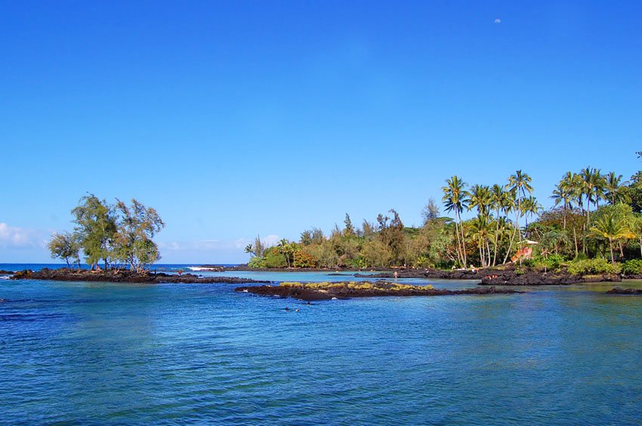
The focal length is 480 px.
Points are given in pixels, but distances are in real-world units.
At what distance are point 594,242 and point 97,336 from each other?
7607 cm

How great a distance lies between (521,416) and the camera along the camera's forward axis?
11344 millimetres

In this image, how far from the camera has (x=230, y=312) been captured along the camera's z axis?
32.9 m

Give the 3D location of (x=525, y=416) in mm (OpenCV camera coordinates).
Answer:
(4870, 4852, 11359)

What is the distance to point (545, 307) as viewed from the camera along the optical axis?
1314 inches

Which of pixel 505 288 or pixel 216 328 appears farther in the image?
pixel 505 288

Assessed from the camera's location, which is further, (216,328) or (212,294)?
(212,294)

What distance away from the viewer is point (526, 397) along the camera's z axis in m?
12.8

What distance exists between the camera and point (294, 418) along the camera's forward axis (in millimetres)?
11289

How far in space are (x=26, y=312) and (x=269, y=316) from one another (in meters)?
16.5

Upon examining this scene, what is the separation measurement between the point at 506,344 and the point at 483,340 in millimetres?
1138

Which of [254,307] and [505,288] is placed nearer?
[254,307]

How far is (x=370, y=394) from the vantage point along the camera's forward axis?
1307 cm

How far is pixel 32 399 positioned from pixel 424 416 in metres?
10.3

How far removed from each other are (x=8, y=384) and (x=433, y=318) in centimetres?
2151

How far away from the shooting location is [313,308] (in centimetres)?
3478

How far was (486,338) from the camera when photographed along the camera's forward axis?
2167 centimetres

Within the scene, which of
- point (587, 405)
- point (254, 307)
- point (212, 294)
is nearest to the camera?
point (587, 405)

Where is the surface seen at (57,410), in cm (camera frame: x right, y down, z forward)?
(-664, 497, 1198)

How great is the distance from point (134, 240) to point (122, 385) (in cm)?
6095

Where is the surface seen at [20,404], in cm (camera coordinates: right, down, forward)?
(-781, 498, 1239)

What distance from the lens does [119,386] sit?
46.0ft

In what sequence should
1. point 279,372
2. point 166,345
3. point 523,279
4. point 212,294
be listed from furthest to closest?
1. point 523,279
2. point 212,294
3. point 166,345
4. point 279,372
